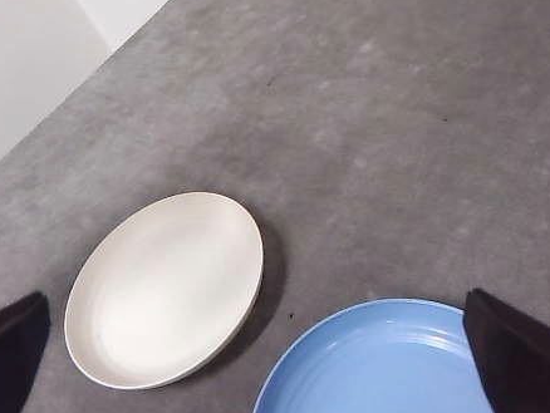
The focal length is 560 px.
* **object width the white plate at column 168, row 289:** 0.199 metres
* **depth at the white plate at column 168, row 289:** 0.533 metres
